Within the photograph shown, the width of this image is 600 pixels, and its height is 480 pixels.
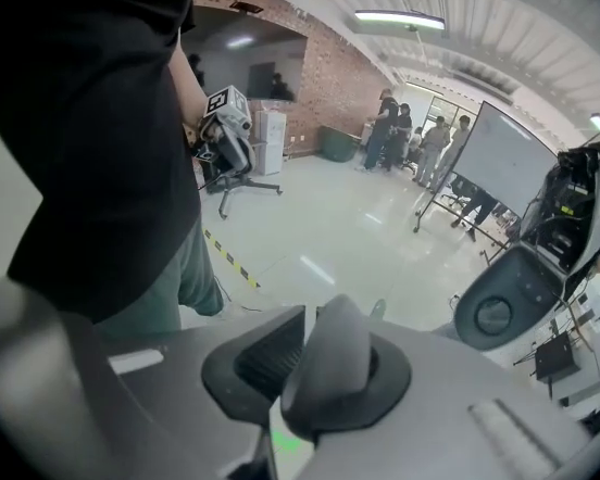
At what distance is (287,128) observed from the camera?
95.62 inches

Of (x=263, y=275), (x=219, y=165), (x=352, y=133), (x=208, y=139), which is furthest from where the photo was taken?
(x=352, y=133)

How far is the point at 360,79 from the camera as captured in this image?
2696 mm

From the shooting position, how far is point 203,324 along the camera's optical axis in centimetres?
86.3

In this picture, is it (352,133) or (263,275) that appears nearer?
(263,275)

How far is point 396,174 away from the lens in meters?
3.399

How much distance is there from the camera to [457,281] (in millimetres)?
1300

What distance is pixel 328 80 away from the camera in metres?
2.293

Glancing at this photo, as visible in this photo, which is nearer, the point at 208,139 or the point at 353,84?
the point at 208,139

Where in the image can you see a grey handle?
(328,363)

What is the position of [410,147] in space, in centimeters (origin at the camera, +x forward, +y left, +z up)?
(349.5, -298.6, 251.2)

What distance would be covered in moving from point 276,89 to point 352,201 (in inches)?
62.59

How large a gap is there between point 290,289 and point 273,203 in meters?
1.039

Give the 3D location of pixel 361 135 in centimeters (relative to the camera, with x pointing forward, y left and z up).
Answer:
(395.1, -172.9, 299.0)

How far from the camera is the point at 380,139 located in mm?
2698

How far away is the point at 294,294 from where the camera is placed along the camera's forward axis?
109.0 centimetres

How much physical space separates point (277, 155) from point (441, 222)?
2805mm

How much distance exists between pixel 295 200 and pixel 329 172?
1233 millimetres
